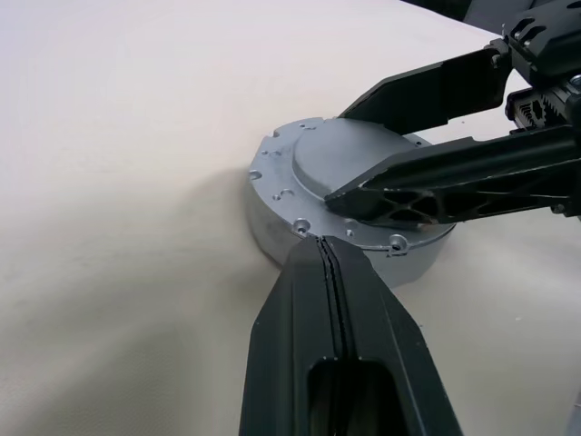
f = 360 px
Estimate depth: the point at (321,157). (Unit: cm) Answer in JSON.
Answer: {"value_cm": 14.9}
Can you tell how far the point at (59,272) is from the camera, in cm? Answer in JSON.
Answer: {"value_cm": 12.8}
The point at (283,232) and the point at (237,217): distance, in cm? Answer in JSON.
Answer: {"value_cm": 3.8}
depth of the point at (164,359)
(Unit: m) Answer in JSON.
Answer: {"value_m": 0.111}
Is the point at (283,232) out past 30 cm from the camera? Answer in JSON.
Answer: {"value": false}
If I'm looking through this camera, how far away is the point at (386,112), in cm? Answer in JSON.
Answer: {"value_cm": 16.7}
